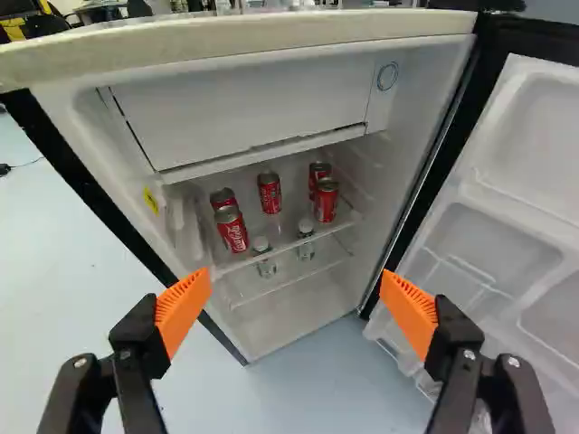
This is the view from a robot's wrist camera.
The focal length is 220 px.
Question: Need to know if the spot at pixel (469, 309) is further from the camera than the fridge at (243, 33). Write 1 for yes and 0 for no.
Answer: 1

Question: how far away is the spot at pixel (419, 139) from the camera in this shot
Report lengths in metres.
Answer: 0.346

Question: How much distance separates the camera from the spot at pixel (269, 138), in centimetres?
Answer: 31.6

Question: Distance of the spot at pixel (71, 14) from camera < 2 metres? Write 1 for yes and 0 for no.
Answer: 0

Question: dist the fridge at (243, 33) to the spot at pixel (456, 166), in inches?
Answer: 12.0

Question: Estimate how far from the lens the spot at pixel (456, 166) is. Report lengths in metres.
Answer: 0.301

